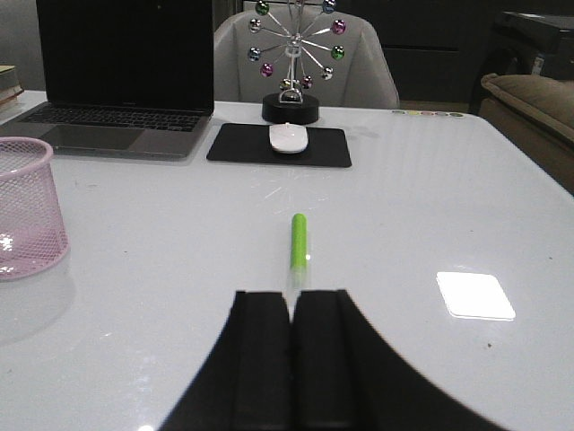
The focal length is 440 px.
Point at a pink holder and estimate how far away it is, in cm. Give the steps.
Location: (34, 244)
Edge pixels: (34, 139), (34, 272)
Size in pixels = 272 - 139 = 133 px
Physical size ≈ 12.0 cm
Depth = focal length · physical size / size in pixels = 440 · 12.0 / 133 = 39.7 cm
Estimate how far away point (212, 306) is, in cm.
36.5
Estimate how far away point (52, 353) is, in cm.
31.6
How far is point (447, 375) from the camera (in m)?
0.314
